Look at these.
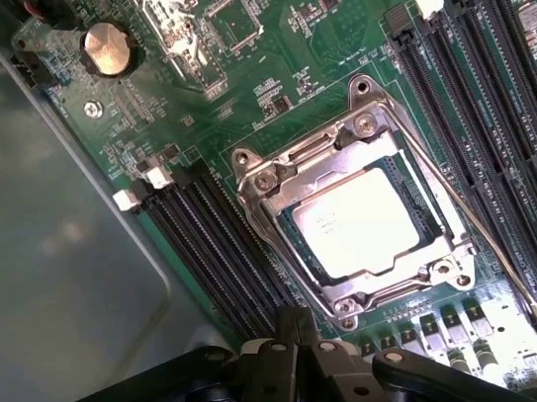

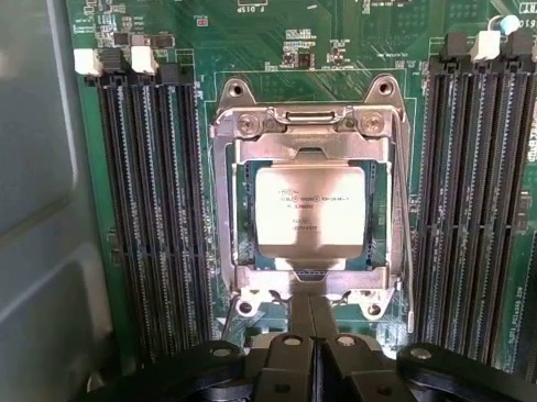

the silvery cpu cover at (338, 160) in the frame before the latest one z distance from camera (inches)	6.0
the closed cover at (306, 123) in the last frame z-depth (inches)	6.3
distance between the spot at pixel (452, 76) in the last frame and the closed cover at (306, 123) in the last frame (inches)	2.1
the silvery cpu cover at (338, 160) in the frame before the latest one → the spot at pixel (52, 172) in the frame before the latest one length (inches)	4.6
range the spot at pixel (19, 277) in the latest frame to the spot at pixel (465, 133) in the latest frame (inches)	6.4
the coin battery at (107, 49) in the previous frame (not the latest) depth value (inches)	6.1
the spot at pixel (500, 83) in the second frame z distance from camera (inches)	5.9
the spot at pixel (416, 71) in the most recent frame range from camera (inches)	6.1
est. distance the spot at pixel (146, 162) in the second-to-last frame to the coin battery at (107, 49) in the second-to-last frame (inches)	1.9
